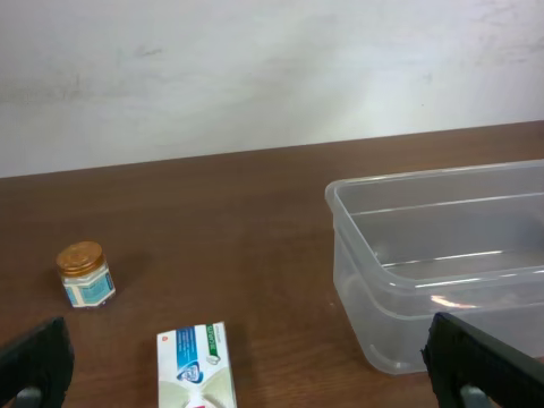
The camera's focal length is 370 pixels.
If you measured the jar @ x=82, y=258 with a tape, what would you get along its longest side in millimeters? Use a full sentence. The longest measurement of the jar @ x=82, y=258 is around 60 mm.
